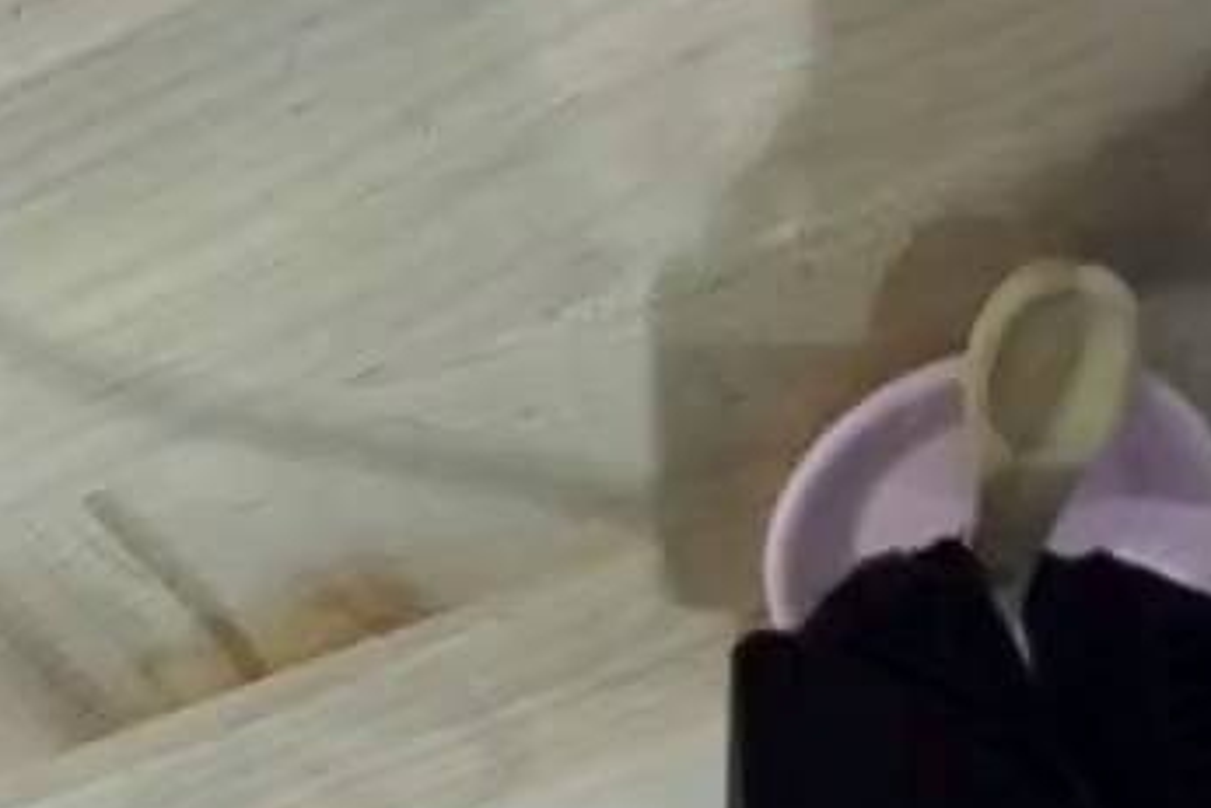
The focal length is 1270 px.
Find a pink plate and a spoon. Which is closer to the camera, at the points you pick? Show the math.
Pink plate: pixel (880, 480), depth ≈ 21.3 cm
Spoon: pixel (1051, 365), depth ≈ 18.9 cm
Comparison: 18.9 < 21.3
Closer: spoon
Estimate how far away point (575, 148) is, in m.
0.19
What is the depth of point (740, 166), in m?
0.19
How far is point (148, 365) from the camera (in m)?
0.20
